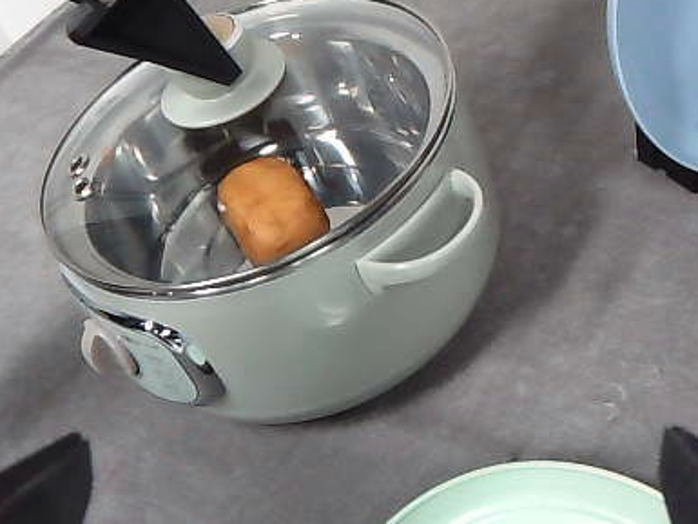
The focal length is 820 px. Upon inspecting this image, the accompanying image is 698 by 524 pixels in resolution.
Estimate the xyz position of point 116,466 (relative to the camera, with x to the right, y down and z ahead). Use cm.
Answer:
(-14.0, 12.4, 50.3)

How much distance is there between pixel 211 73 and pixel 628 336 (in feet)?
0.87

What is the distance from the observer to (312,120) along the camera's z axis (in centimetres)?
53.7

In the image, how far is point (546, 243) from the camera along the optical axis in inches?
20.13

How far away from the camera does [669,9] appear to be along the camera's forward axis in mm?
446

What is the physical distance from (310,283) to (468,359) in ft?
0.44

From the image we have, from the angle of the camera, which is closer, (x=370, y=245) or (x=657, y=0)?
(x=370, y=245)

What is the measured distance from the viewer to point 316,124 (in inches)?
21.21

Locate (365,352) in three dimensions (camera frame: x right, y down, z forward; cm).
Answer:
(0.8, 4.6, 41.8)

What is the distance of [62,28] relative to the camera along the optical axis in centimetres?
93.6

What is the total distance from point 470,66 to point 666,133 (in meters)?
0.23

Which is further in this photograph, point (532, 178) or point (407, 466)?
point (532, 178)

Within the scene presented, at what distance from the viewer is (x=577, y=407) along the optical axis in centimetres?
43.2

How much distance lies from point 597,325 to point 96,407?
12.61 inches

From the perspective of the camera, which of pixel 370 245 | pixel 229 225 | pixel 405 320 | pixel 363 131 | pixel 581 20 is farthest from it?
pixel 581 20

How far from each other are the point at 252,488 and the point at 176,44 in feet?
0.80

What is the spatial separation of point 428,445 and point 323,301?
0.370 feet

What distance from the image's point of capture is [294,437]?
47.6 centimetres

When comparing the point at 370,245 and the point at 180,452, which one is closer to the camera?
the point at 370,245

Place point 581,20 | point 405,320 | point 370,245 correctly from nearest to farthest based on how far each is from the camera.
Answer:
point 370,245, point 405,320, point 581,20

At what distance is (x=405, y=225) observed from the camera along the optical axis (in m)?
0.39

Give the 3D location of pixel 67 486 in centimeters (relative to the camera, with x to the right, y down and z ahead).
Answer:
(-3.8, 3.0, 11.3)

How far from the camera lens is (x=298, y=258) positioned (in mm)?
375
